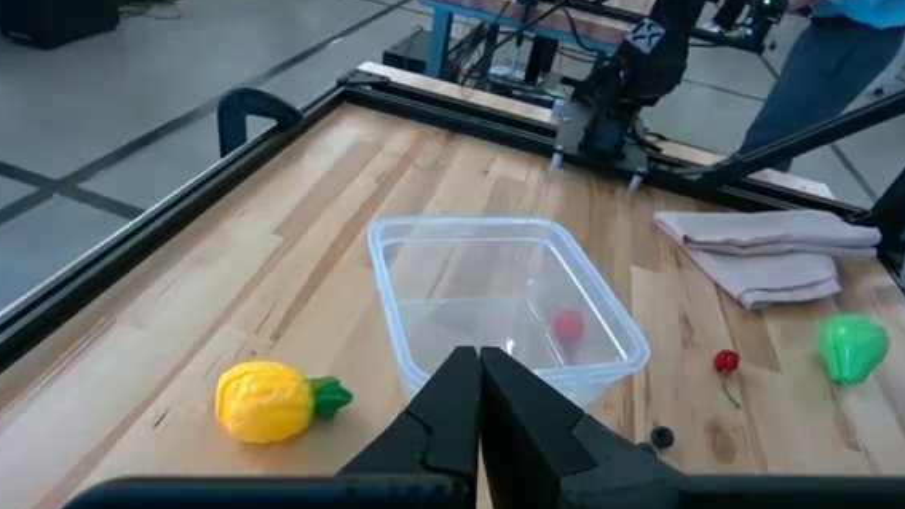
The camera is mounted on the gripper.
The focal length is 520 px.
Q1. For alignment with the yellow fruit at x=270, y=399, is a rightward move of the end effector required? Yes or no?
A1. No

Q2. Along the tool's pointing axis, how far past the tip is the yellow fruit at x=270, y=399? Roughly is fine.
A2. 6 inches

